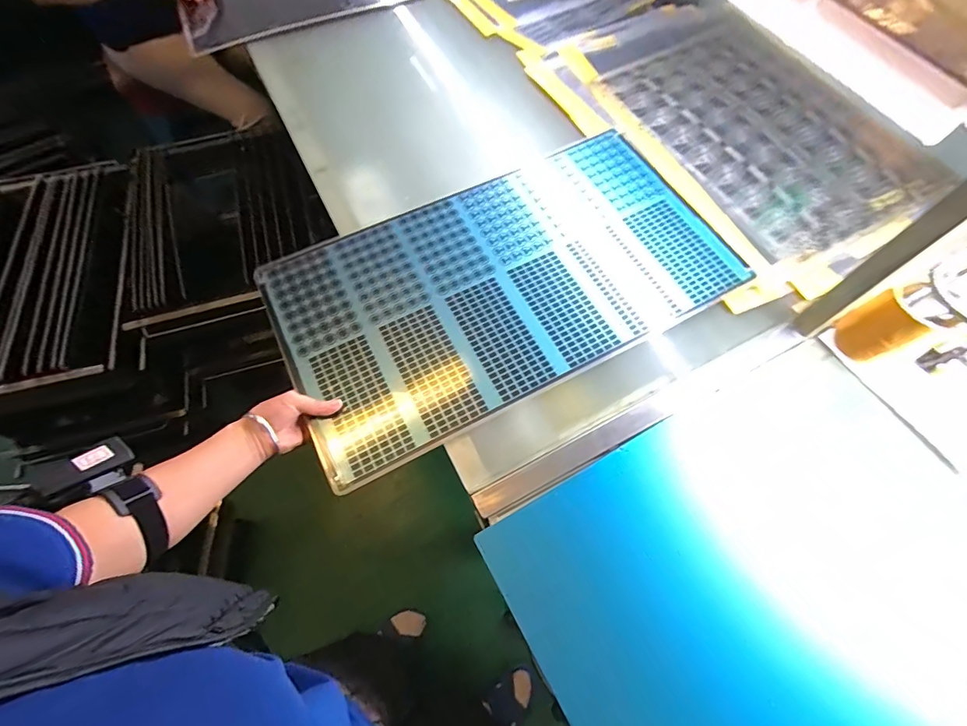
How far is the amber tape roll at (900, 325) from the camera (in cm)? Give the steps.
Edge pixels: (834, 343), (943, 302)
Physical size ≈ 14.4 cm
Size in the image = √((943 − 834)² + (343 − 302)²) = 116 px
Focal length ≈ 440 px
Depth = focal length × physical size / size in the image = 440 × 14.4 / 116 = 54.6 cm
